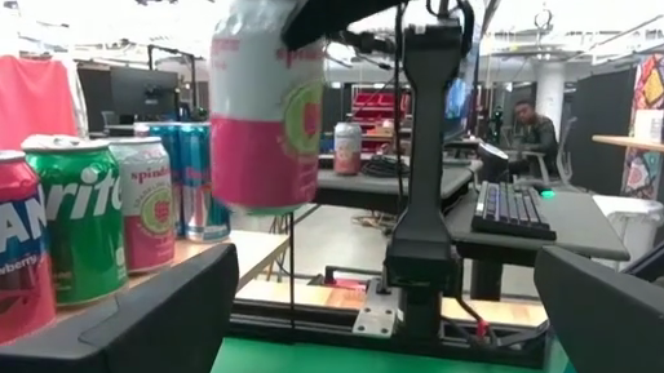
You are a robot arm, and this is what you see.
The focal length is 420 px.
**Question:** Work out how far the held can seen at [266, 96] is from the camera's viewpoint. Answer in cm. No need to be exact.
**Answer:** It's 22 cm away.

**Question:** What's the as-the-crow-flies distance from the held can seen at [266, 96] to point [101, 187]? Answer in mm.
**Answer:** The distance is about 173 mm.

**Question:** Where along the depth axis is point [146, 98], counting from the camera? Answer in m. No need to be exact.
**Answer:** I'd estimate 3.66 m.

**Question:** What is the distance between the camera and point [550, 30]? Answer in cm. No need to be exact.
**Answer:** Estimated at 443 cm.

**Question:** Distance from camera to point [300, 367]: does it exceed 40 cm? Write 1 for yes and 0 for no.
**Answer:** 1

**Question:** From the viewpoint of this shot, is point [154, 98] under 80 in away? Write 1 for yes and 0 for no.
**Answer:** 0

